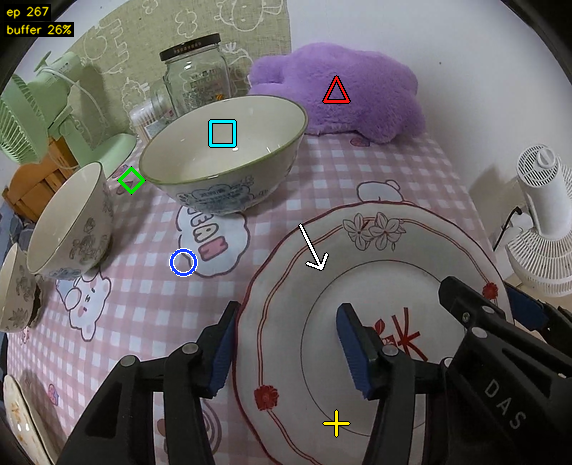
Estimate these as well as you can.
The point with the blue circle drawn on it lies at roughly 16 cm from the camera.
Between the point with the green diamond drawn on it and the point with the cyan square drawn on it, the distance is 16 cm.
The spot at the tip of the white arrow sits 13 cm from the camera.
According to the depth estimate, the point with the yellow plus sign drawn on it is 9 cm from the camera.
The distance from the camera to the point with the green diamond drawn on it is 23 cm.
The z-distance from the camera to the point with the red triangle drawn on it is 18 cm.
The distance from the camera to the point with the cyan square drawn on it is 17 cm.
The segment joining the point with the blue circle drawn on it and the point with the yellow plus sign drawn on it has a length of 15 cm.
